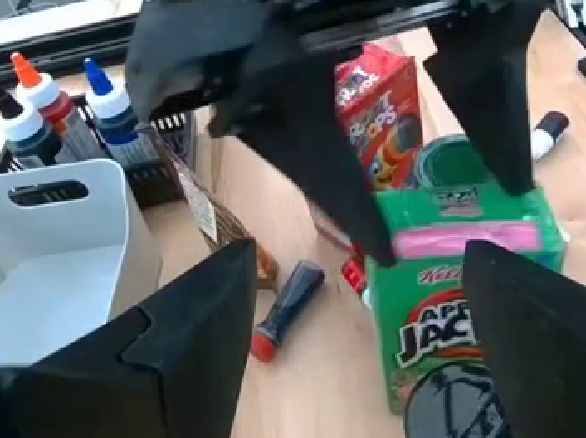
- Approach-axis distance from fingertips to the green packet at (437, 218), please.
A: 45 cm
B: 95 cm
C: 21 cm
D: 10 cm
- D: 10 cm
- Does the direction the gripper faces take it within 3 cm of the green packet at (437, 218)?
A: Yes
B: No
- B: No
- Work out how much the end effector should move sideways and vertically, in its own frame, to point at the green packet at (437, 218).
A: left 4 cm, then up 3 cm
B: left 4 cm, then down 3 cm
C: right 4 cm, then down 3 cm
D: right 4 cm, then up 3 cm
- C: right 4 cm, then down 3 cm
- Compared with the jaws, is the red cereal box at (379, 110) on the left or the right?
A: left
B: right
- B: right
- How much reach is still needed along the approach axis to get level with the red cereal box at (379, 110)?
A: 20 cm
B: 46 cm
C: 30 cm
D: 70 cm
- A: 20 cm
